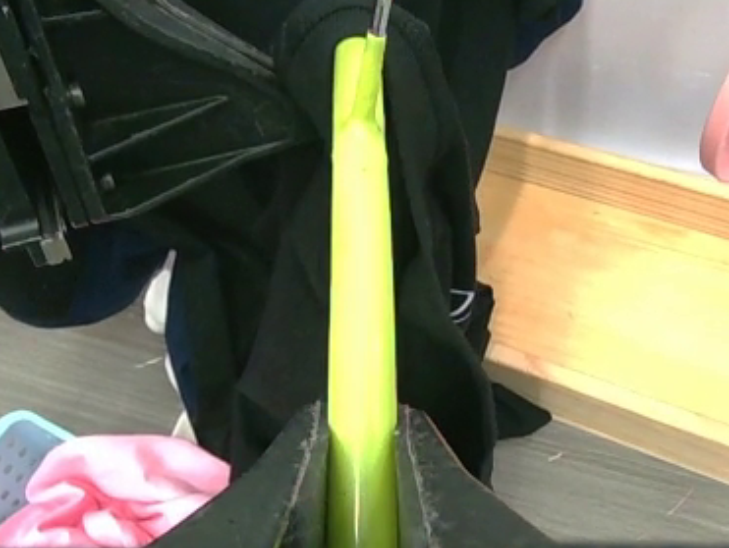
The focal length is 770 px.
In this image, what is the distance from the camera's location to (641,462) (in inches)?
21.86

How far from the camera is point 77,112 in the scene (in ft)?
0.698

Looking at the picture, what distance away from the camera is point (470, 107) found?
0.543m

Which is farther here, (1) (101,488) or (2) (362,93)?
(1) (101,488)

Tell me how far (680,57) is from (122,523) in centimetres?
57.5

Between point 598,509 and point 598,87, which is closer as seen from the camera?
point 598,509

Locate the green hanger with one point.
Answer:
(362, 242)

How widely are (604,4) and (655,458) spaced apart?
37.3 cm

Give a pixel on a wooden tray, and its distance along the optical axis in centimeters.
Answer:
(698, 301), 63.2 centimeters

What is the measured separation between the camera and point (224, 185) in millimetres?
456

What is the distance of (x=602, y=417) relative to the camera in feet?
1.816

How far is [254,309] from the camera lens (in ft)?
1.561

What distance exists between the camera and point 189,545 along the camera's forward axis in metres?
0.080

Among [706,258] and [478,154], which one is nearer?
[478,154]

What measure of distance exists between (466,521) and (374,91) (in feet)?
0.362

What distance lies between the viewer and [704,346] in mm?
606

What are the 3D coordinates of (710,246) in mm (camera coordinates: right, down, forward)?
(299, -23, 664)

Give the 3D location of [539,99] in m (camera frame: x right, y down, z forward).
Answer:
(0.169, -0.168, 0.754)

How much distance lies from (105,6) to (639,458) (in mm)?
493
